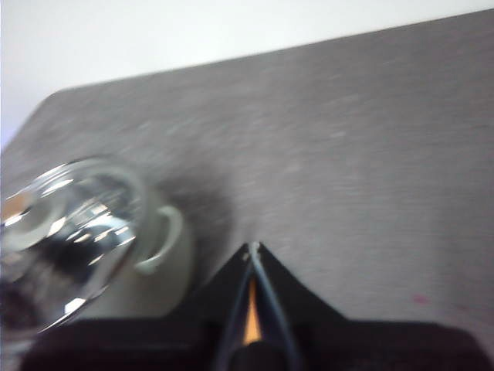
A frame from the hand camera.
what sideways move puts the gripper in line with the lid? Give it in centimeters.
22.8 left

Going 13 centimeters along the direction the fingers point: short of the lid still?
yes

